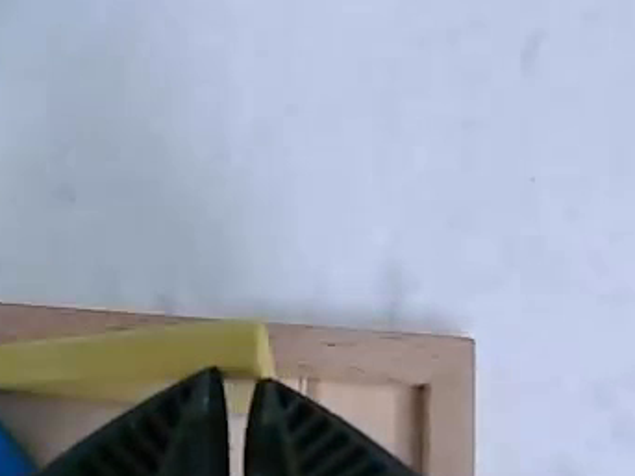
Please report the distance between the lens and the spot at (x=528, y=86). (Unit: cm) 20.8
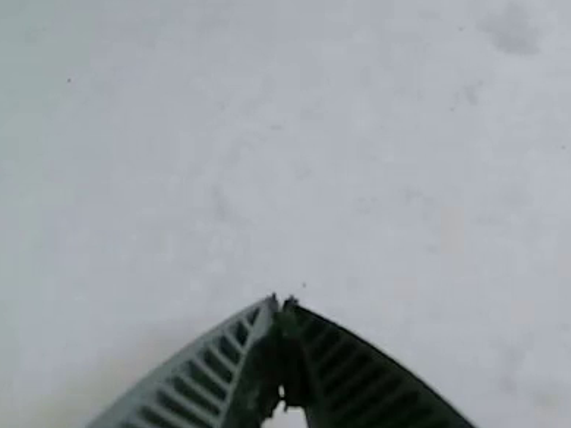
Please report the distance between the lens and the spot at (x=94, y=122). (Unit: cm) 19.1
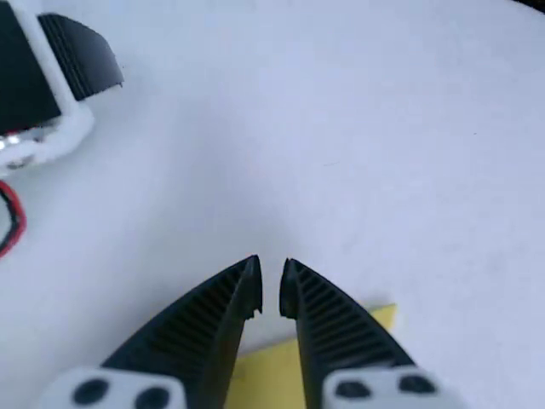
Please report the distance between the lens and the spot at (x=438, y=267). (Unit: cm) 17.8
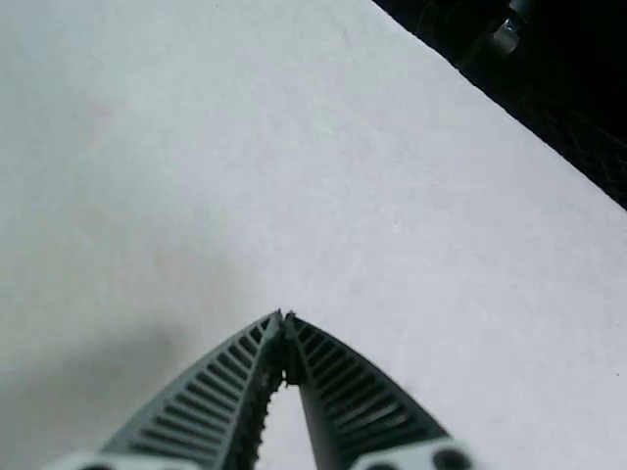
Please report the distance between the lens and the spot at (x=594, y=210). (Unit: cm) 22.9
